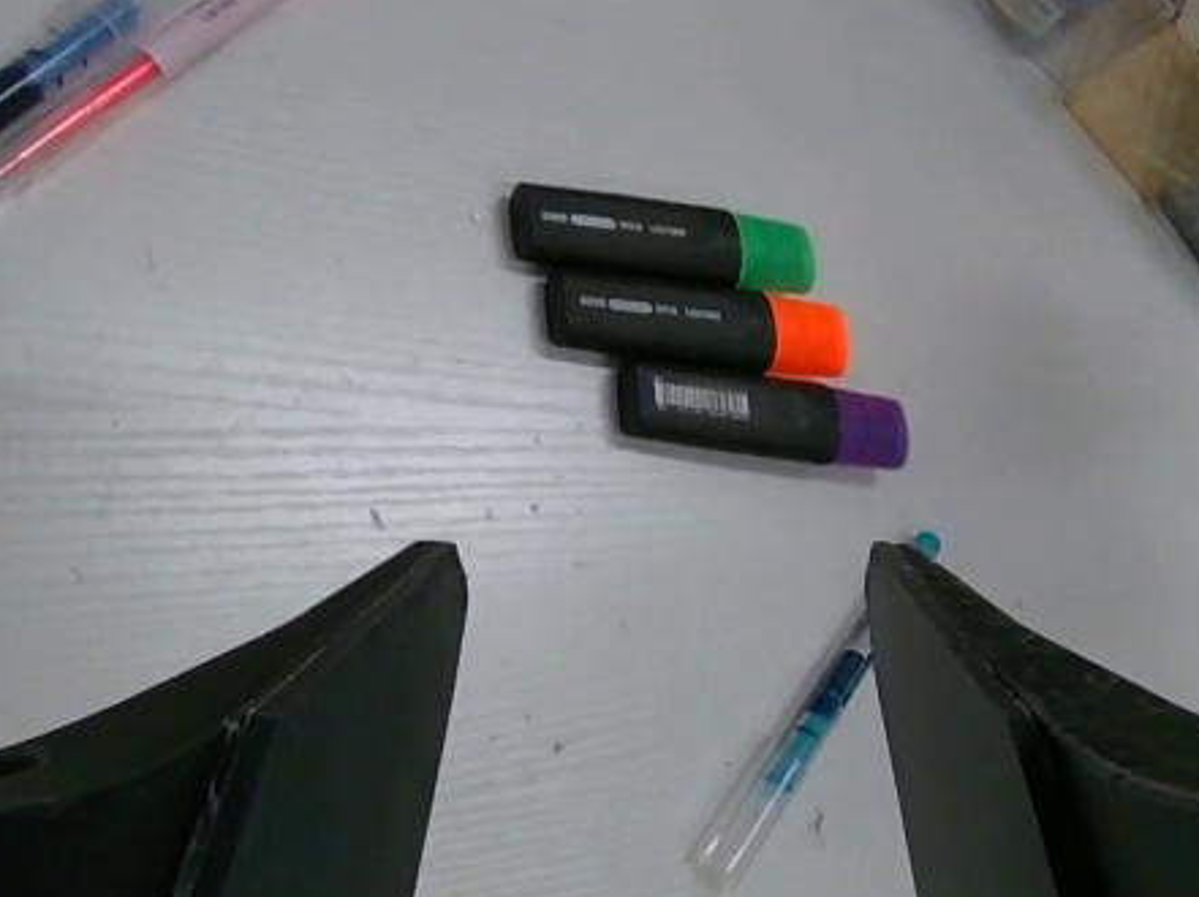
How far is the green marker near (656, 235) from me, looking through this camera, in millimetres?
Estimated at 320 millimetres.
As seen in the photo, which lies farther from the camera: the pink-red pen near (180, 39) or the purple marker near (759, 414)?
The purple marker is the more distant one.
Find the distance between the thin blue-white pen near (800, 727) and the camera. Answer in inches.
I'd estimate 12 inches.
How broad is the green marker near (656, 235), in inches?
Just about 1 inch.
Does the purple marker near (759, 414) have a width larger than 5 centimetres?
no
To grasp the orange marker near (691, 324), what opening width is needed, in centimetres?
My estimate is 2 centimetres.
